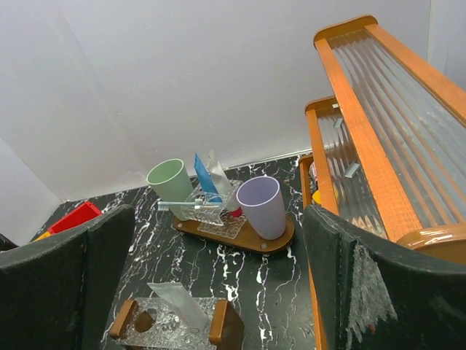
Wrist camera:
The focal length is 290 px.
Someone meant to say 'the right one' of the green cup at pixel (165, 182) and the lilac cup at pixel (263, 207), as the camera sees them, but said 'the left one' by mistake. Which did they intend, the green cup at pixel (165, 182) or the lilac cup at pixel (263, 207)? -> The lilac cup
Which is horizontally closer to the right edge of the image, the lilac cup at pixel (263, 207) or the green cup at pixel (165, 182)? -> The lilac cup
